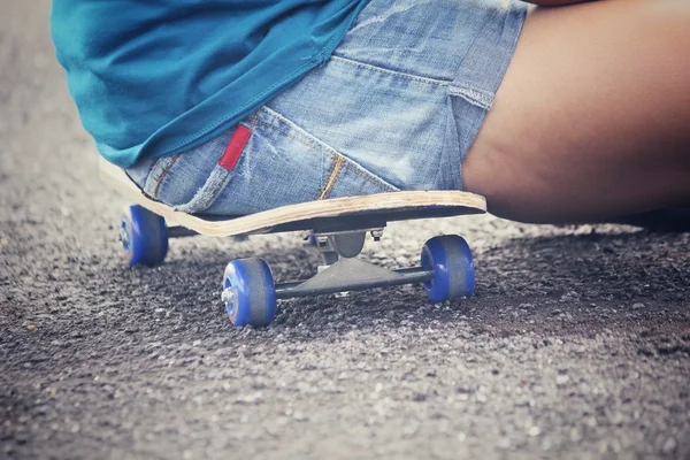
What's your best estimate of how long the red label tag on shorts is? Roughly is fine. Reply in plain English. I'd put the red label tag on shorts at 40 millimeters.
What's the minimum gripper opening that fits around the red label tag on shorts? Roughly is fine. Reply in plain English. Best guess: 13 millimeters.
what is distance of the skateboard to the camera
Roughly is fine. Reply in plain English. Close to 1202 millimeters.
Estimate depth: the red label tag on shorts. Roughly is fine. Reply in plain English. Close to 1135 millimeters.
What's the z-distance of the skateboard truck @ (349, 268) from the camera? Roughly is fine. Reply in plain English. I'd estimate 1195 millimeters.
